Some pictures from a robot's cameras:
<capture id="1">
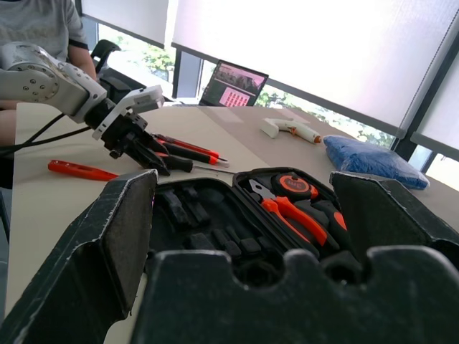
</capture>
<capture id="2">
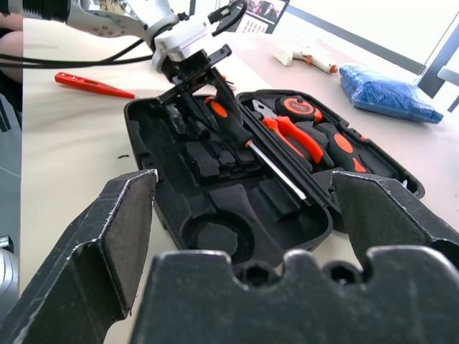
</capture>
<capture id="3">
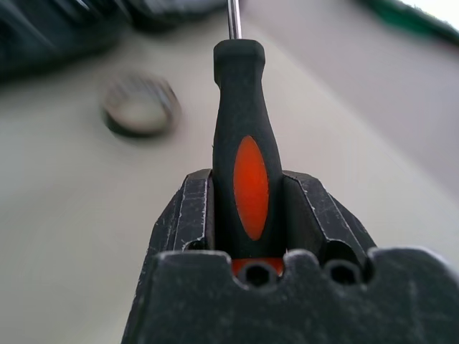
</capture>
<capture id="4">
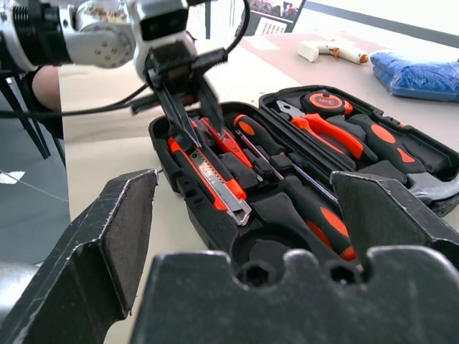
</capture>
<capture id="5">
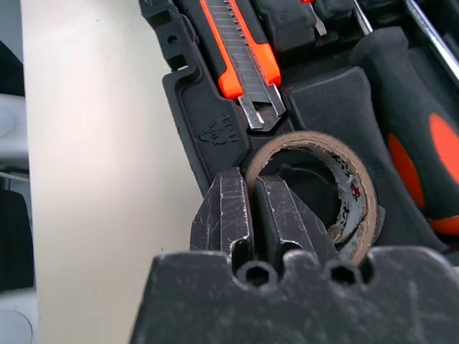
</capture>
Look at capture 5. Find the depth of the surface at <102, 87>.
It's about 163 mm away.
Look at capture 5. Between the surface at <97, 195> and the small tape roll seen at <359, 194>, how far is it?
Approximately 122 mm.
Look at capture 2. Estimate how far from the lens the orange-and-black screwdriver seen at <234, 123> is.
Maybe 323 mm.
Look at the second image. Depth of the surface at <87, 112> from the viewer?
348 mm, roughly.
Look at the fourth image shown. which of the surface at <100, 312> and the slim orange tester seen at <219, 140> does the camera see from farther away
That's the slim orange tester seen at <219, 140>.
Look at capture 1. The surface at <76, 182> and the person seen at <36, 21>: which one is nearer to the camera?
the surface at <76, 182>
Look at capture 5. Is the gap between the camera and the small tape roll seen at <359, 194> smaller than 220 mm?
Yes
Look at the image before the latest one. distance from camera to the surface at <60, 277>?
Its depth is about 52 mm.
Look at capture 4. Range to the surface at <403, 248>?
Approximately 50 mm.
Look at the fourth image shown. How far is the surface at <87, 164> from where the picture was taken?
299 mm or so.
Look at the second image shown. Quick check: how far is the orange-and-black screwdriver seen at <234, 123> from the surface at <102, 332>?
That's roughly 277 mm.
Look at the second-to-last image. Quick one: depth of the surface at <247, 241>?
I'd estimate 220 mm.
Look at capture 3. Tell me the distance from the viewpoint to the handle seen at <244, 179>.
Its depth is about 86 mm.
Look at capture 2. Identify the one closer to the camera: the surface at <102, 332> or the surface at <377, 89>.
The surface at <102, 332>, I think.
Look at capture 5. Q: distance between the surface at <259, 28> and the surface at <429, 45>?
Straight line: 78 mm.
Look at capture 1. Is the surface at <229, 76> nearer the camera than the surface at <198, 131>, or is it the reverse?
The surface at <198, 131> is in front.
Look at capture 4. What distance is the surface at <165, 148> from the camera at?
Roughly 288 mm.
